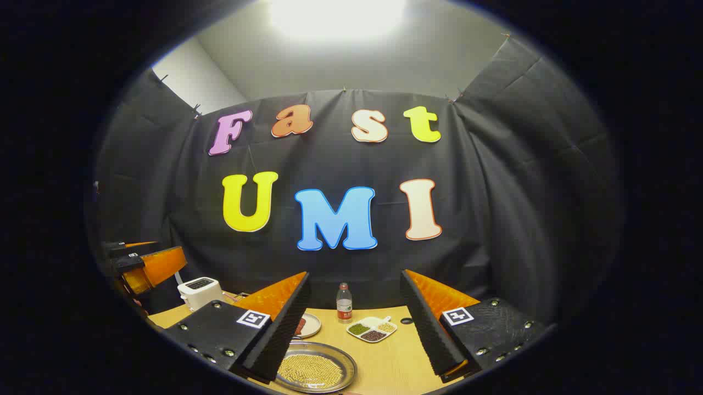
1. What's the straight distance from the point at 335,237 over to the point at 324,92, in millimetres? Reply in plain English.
The distance is about 999 millimeters.
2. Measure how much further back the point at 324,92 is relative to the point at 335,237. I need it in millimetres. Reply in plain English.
The point at 324,92 sits 179 millimeters further back.
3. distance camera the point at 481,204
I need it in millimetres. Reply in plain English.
Roughly 690 millimeters from the viewpoint.
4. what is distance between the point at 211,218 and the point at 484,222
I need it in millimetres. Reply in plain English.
The distance is about 1376 millimeters.
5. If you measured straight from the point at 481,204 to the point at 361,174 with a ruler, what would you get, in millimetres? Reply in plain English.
The distance is about 621 millimeters.
